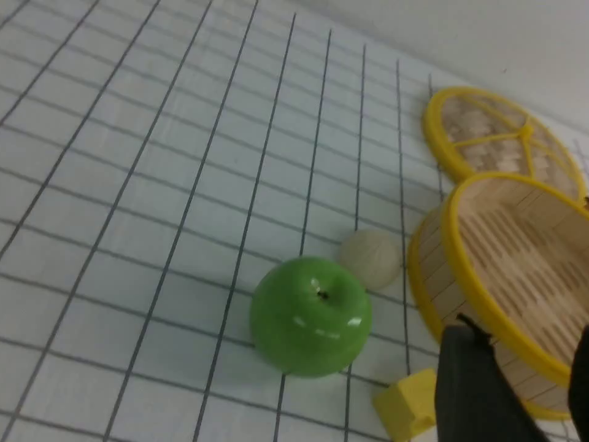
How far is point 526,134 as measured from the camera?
0.643 meters

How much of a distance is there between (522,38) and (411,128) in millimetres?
200

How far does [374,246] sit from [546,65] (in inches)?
16.98

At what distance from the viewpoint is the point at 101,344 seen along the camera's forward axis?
0.340 m

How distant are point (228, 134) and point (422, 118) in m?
0.258

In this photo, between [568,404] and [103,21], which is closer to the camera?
[568,404]

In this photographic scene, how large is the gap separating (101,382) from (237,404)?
8.2 cm

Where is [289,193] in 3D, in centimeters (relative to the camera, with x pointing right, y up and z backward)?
(-0.4, 2.5, -48.8)

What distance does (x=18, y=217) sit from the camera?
1.225 ft

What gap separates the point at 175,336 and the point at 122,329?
0.033 m

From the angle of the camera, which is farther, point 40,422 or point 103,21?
point 103,21

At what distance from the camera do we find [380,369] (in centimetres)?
40.4

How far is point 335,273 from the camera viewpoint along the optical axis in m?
0.356

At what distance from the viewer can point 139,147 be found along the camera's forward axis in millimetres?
455

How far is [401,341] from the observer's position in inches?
16.86

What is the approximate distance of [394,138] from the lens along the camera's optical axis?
2.000 ft

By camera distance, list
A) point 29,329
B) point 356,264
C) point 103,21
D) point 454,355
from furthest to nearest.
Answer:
point 103,21 > point 356,264 > point 29,329 > point 454,355

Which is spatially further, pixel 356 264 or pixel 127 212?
pixel 356 264

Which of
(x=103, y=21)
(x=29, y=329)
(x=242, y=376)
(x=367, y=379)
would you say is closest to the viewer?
(x=29, y=329)

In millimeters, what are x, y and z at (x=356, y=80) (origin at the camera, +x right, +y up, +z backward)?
(74, 167, -658)

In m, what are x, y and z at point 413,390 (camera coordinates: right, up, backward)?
(0.078, -0.111, -0.359)

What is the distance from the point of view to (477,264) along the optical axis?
477mm

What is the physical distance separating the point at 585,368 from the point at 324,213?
1.269ft
